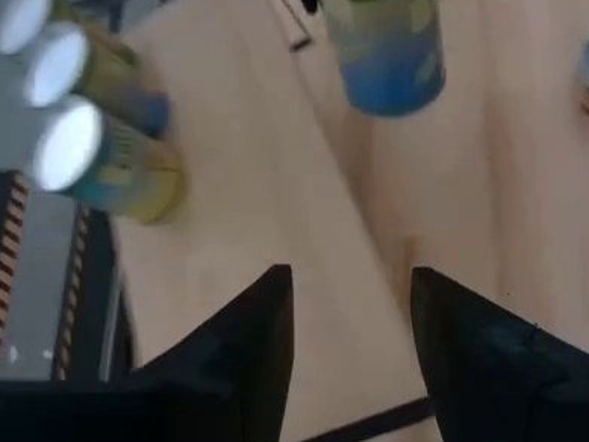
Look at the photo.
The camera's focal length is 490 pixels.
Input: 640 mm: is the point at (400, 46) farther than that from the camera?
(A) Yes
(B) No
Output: B
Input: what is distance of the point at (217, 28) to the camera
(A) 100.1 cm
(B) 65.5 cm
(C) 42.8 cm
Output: C
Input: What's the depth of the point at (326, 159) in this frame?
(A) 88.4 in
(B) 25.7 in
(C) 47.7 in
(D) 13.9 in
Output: D
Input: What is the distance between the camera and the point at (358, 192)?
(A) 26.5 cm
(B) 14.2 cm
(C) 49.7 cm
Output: C
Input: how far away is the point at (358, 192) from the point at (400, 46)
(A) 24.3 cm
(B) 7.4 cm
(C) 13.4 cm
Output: A
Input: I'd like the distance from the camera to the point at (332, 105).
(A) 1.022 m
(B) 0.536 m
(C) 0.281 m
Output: B
